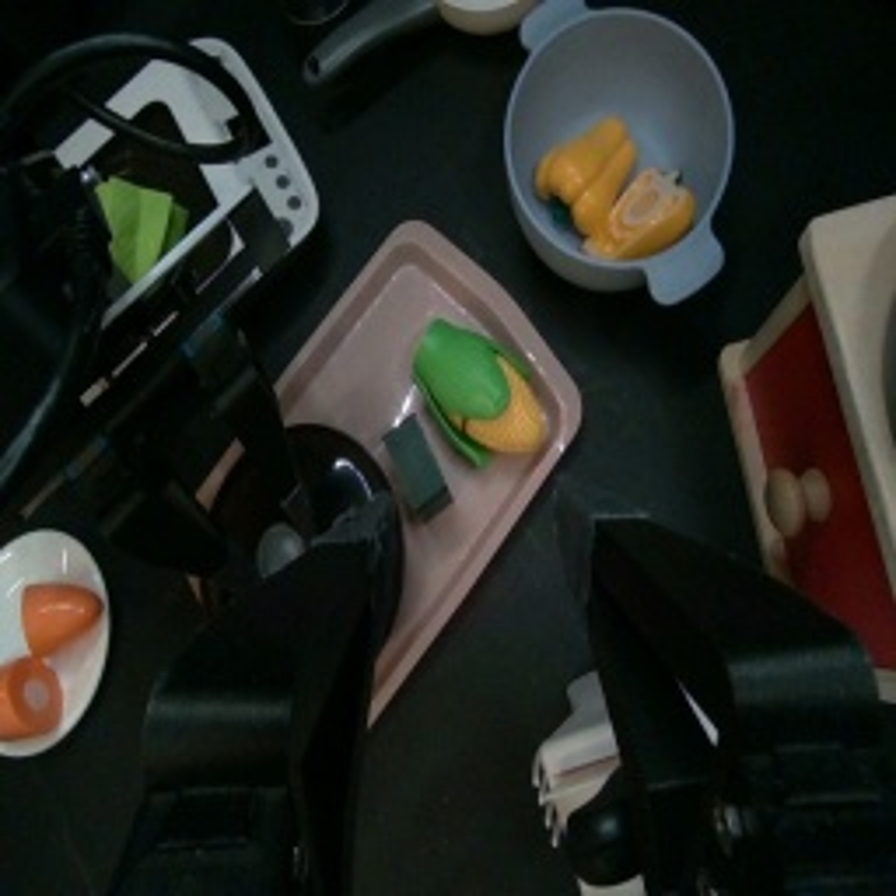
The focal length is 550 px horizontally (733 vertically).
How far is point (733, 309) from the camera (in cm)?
33.1
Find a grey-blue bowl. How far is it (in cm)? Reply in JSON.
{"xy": [582, 68], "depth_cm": 32.6}
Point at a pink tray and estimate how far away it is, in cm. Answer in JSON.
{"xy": [351, 376], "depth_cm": 35.3}
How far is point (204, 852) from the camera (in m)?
0.066
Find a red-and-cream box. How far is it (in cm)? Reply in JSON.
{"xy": [810, 400], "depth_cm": 24.7}
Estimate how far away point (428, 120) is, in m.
0.385
